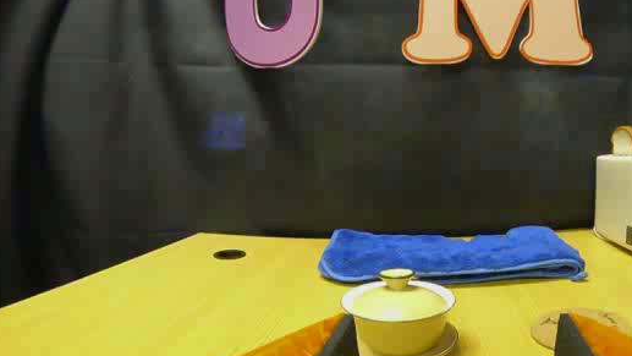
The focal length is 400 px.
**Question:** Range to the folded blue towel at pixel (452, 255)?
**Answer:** 434 millimetres

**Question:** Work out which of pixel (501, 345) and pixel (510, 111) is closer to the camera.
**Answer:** pixel (501, 345)

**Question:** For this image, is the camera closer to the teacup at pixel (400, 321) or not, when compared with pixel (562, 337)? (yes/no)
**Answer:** no

